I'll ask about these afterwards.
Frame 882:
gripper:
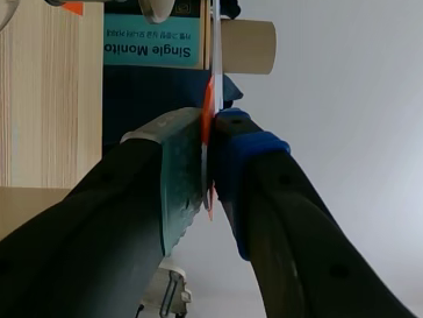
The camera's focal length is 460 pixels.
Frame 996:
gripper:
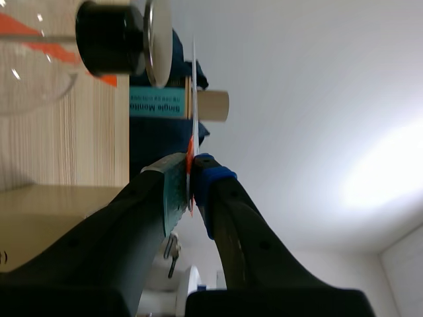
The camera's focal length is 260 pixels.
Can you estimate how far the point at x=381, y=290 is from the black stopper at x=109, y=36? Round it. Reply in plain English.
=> Best guess: 2.67 m.
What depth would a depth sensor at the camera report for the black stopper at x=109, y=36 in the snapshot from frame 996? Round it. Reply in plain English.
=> The black stopper at x=109, y=36 in the snapshot from frame 996 sits about 0.12 m away.
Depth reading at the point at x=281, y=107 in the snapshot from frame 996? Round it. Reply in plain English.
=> I'd estimate 1.13 m.
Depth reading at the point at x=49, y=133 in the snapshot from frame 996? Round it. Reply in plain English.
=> Maybe 0.27 m.
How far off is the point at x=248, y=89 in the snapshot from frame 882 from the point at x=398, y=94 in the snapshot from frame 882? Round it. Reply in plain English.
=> About 0.41 m, straight-line.
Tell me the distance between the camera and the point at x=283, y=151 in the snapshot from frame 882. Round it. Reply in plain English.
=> Approximately 0.10 m.
